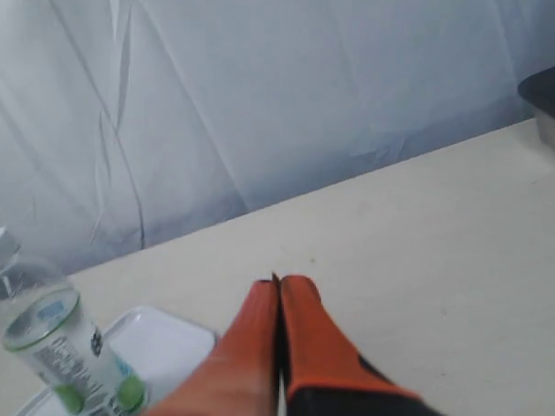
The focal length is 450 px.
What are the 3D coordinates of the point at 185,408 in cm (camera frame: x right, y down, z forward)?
(-1.3, 2.8, 6.6)

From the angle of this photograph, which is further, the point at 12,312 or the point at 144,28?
the point at 144,28

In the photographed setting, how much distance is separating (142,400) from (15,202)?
21.91 inches

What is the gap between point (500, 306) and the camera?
40.3 centimetres

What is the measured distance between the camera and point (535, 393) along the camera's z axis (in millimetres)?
323

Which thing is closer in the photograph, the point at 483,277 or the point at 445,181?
the point at 483,277

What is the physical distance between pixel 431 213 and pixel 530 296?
17.8 centimetres

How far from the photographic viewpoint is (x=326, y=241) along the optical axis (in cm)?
58.8

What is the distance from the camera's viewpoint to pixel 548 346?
353 millimetres

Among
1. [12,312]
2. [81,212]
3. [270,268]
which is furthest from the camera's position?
[81,212]

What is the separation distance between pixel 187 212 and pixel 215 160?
0.411 ft

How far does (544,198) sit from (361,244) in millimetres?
208

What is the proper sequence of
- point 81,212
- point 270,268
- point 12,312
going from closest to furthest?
point 12,312 < point 270,268 < point 81,212

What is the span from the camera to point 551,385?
0.325 meters

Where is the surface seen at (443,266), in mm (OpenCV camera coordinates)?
(172, 61, 472)

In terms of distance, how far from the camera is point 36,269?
40.1cm

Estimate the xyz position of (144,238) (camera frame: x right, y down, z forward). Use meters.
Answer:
(-0.255, 0.059, 0.871)

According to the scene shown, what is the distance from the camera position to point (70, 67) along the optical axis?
693 mm

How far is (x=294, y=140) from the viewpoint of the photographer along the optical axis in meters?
0.739

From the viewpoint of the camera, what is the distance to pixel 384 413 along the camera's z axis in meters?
0.062

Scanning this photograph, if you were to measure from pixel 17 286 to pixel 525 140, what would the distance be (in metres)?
0.622

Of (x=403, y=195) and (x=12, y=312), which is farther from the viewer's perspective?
(x=403, y=195)

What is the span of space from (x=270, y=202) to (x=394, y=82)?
29.1cm
